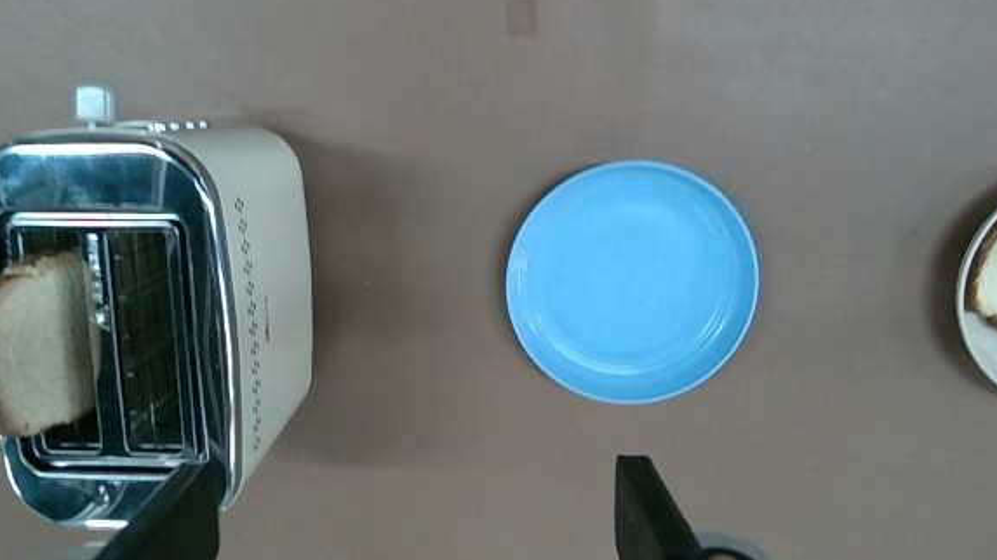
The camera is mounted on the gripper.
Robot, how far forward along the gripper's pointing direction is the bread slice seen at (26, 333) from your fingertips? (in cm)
Something like 20.6 centimeters.
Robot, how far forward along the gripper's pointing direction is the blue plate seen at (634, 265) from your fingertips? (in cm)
Something like 38.3 centimeters.
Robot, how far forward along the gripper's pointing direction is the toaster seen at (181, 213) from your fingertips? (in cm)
Something like 22.0 centimeters.
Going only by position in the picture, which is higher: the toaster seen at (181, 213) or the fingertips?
The toaster seen at (181, 213) is higher in the picture.
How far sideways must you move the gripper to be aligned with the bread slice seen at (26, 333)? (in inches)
Should be 9.2 inches to the left.
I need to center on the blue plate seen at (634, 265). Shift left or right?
Right, as far as I can tell.
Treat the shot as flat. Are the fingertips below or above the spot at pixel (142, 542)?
The fingertips appear above the spot at pixel (142, 542) in the shot.
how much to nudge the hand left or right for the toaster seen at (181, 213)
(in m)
0.149 meters to the left, more or less.
